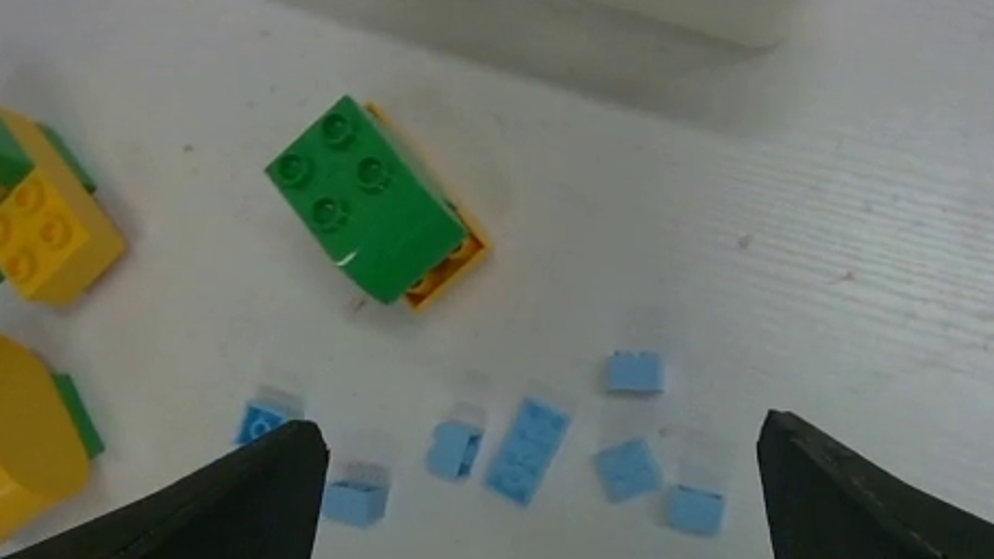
A lid slides in horizontally and hides the green lego seen at column 375, row 209 only after hiding the green brick seen at column 3, row 168. From which side of the image does it enter: right or left? Answer: left
When swapping the green brick seen at column 3, row 168 and the green lego seen at column 375, row 209, which object travels toward the right of the frame: the green brick seen at column 3, row 168 or the green lego seen at column 375, row 209? Answer: the green brick
